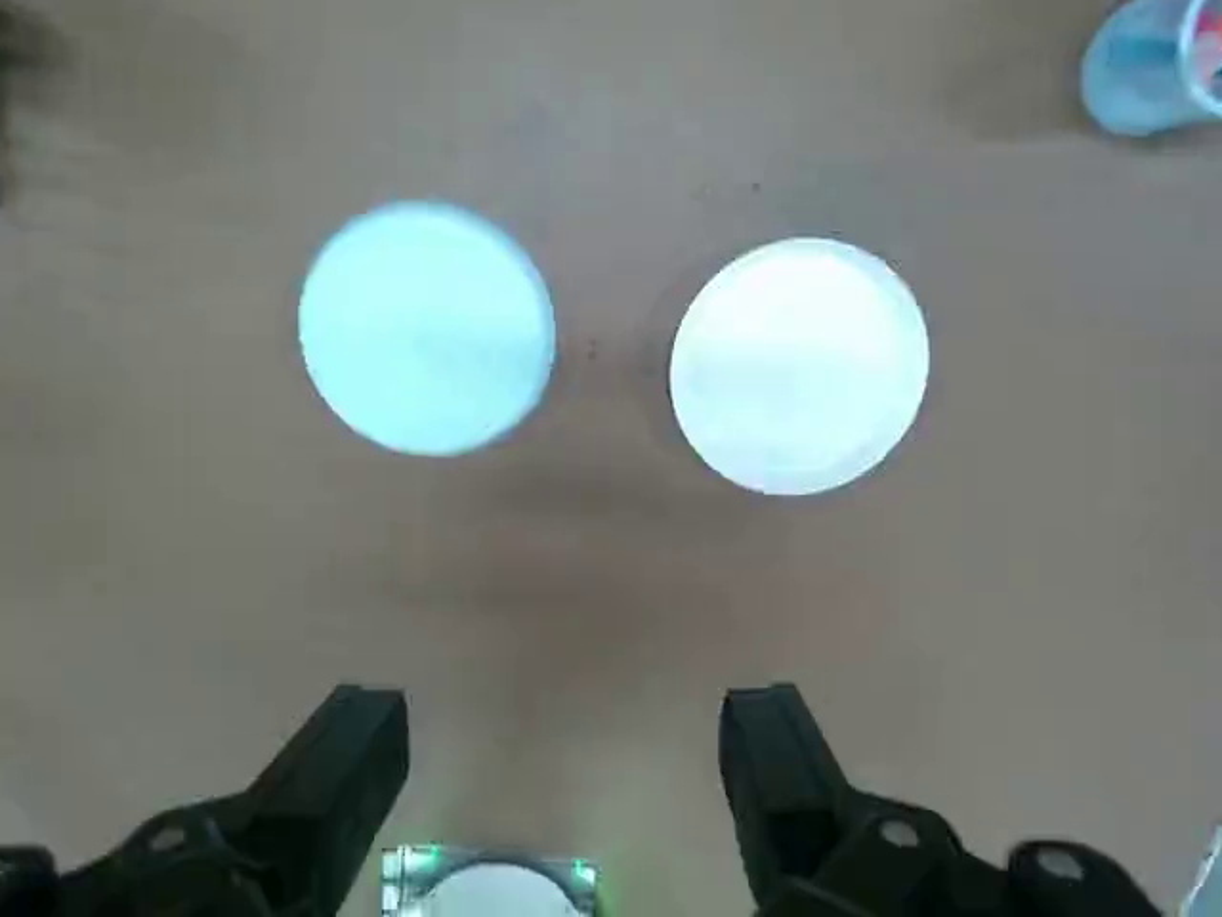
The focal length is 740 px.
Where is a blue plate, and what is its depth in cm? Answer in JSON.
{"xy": [424, 331], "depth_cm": 50.8}
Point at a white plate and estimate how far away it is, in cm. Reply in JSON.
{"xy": [800, 365], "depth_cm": 53.7}
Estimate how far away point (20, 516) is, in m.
0.57
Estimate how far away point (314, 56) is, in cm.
47.5
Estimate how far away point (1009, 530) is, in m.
0.58
